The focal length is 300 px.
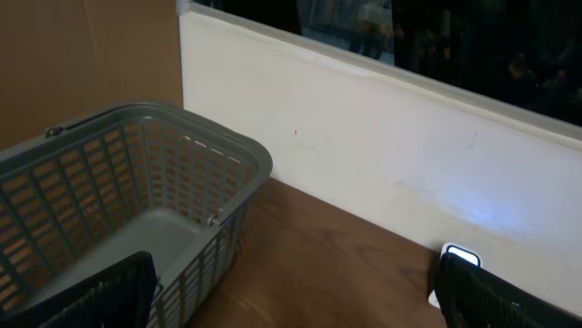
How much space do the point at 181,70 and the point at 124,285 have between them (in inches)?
29.60

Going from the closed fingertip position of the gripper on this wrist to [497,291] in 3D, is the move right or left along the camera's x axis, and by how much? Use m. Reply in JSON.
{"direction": "right", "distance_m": 0.047}

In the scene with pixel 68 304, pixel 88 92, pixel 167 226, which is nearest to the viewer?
pixel 68 304

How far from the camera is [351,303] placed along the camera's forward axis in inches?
23.13

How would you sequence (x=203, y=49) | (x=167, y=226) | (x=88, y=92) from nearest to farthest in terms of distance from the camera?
(x=88, y=92) < (x=167, y=226) < (x=203, y=49)

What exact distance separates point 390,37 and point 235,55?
13.38 inches

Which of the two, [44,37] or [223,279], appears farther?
[223,279]

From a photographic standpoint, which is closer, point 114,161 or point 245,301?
point 114,161

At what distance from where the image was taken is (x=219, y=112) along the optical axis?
30.92 inches

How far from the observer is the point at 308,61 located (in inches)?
24.32

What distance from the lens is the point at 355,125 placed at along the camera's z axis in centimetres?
65.0

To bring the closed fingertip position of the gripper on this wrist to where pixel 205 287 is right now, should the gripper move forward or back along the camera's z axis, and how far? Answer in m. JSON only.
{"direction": "forward", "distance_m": 0.367}

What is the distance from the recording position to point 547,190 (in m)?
0.557

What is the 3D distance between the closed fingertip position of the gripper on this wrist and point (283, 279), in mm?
546

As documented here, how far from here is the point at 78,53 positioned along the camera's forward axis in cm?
49.3

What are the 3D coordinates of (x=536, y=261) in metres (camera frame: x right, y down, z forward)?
(0.534, 0.213, 0.640)

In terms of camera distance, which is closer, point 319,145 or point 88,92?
point 88,92

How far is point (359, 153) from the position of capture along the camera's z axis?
2.237ft

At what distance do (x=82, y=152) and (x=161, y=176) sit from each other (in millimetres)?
167

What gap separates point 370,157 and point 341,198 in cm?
15.1

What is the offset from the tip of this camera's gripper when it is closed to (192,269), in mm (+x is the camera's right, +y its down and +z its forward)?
(-118, 90, 252)

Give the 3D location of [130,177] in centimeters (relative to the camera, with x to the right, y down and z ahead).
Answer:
(-31.2, 2.4, 56.2)

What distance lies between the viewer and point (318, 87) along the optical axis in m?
0.640

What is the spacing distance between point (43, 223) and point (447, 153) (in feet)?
2.338

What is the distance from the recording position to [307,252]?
0.662m

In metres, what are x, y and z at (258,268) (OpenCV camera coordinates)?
(-0.072, 0.214, 0.610)

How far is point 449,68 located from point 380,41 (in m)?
0.140
